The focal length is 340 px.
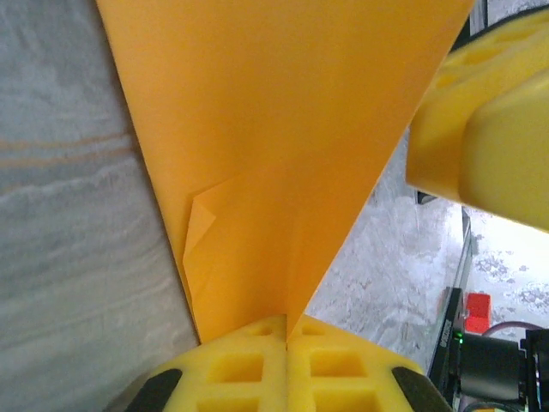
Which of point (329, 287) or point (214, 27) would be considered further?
point (329, 287)

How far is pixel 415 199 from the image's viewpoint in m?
0.266

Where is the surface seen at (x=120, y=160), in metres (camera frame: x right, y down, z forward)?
(-0.031, -0.009, 0.066)

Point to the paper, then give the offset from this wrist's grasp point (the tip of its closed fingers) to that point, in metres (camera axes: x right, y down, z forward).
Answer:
(283,129), offset (0.000, -0.053, -0.016)

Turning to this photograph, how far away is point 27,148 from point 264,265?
0.178ft

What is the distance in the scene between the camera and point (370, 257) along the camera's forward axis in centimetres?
18.0

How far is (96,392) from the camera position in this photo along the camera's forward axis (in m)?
0.062

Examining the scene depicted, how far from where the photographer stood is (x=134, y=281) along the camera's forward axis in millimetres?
68

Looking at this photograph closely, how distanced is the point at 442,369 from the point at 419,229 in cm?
15.0

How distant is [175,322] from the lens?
77mm

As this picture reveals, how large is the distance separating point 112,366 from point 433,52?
0.085 metres

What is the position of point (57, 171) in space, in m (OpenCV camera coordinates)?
(-0.038, -0.006, 0.057)

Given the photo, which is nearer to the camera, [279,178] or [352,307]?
[279,178]

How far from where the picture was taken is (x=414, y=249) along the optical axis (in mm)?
261

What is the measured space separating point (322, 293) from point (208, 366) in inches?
3.01

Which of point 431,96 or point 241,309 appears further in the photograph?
point 241,309

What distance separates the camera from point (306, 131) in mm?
76

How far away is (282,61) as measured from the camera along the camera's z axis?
0.236 feet
